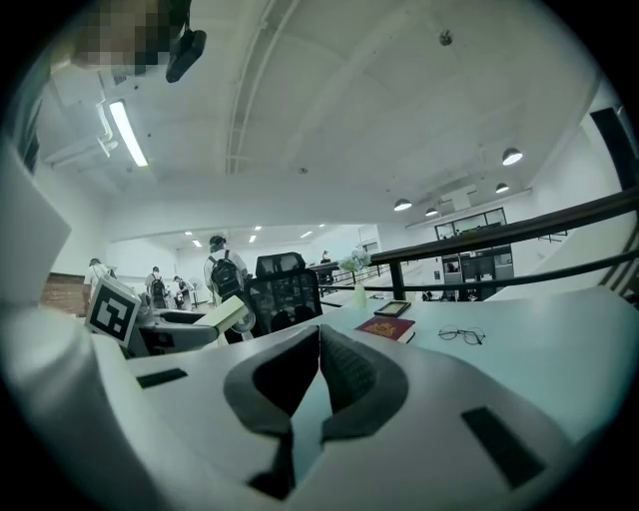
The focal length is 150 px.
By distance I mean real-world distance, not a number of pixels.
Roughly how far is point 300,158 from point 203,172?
6.863 feet

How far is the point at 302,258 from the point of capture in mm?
1076

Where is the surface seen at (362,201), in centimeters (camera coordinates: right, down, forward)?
(132.9, -161.9, 437.8)

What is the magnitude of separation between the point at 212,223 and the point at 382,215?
15.921 feet

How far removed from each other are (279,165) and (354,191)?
2.293 m

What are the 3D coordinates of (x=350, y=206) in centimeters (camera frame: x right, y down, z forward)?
(90.6, -138.1, 418.2)

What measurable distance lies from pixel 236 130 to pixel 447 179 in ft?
19.546

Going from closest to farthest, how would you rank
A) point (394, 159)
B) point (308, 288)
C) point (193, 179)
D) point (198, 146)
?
point (308, 288) < point (198, 146) < point (193, 179) < point (394, 159)

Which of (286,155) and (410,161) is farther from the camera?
(410,161)

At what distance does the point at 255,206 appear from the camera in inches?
120.26

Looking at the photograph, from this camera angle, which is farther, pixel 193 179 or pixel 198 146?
pixel 193 179

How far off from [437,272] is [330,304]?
612.2 cm

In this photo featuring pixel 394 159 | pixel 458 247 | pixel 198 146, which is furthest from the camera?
pixel 394 159

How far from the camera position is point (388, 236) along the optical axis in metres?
5.185

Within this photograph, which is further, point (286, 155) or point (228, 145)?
point (286, 155)

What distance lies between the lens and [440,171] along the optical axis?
3.518 m

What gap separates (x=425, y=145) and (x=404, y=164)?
74.7cm

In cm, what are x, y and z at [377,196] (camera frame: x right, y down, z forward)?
(194.3, -192.8, 465.8)

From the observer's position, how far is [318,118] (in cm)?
209.4

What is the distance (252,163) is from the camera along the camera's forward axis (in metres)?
2.726

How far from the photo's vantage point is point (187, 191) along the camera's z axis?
2.391m

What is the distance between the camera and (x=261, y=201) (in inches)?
122.46

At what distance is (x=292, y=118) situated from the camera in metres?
2.011
